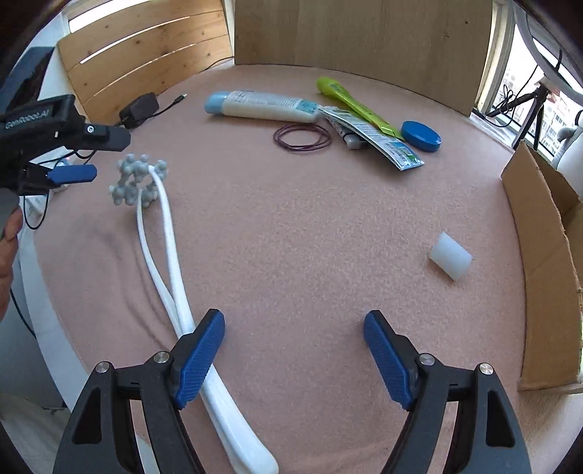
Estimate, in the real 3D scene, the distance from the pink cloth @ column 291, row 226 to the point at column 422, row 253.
Around 9.3 centimeters.
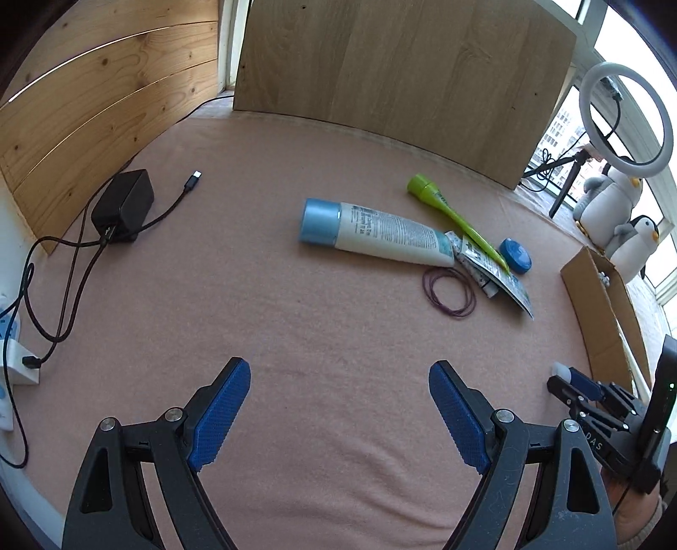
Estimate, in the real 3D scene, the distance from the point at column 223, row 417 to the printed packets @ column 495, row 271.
Around 25.0 centimeters.
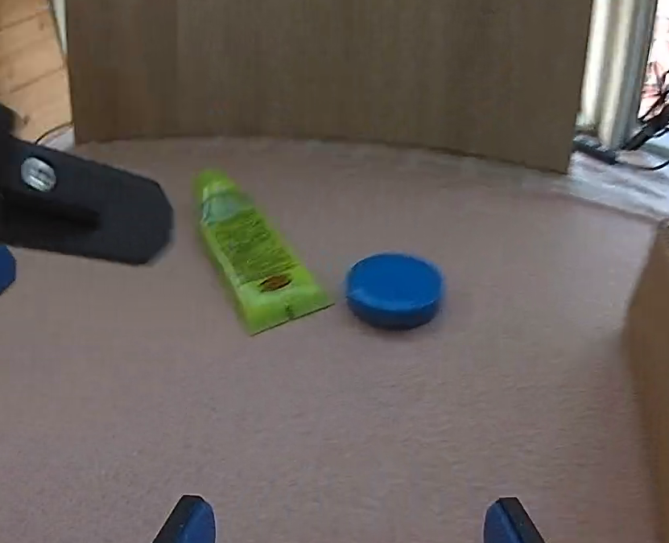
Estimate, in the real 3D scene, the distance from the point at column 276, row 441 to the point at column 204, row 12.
Around 42.6 centimeters.
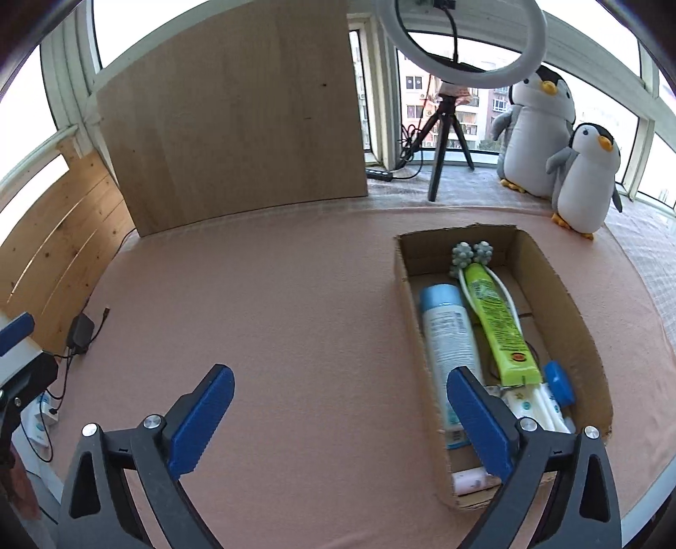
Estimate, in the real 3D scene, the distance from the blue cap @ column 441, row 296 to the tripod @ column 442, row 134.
Around 30.2 centimeters.
